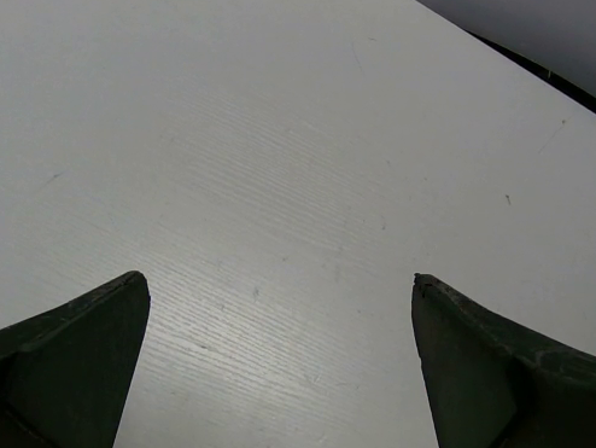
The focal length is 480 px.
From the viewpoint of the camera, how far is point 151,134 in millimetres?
345

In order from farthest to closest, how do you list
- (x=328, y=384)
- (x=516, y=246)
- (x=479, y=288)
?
1. (x=516, y=246)
2. (x=479, y=288)
3. (x=328, y=384)

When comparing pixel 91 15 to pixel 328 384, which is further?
pixel 91 15

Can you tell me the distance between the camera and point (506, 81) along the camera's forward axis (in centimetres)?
49.7

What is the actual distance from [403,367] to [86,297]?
28.0 cm

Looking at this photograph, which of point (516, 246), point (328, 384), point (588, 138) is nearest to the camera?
point (328, 384)

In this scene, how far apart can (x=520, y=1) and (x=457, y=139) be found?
0.181m

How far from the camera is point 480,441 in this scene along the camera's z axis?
0.306ft

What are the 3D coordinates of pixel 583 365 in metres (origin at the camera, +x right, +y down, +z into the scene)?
(0.047, 0.023, 0.077)

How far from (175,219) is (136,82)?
11.2 centimetres

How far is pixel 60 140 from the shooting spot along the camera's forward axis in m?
0.321

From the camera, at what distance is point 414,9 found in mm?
489

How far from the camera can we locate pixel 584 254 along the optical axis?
45.1cm

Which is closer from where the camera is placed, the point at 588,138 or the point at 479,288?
the point at 479,288

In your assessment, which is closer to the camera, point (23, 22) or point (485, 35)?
point (23, 22)

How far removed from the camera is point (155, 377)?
0.951 ft

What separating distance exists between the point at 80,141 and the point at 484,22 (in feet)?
1.453

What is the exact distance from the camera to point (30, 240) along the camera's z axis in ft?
0.961

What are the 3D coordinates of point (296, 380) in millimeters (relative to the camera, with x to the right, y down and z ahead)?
(-1, 106, 318)

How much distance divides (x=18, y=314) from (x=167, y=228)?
0.337 feet

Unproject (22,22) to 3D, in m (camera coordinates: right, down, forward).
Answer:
(-0.200, -0.146, 0.341)

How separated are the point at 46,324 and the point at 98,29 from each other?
327 mm

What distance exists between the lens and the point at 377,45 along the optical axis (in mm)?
452
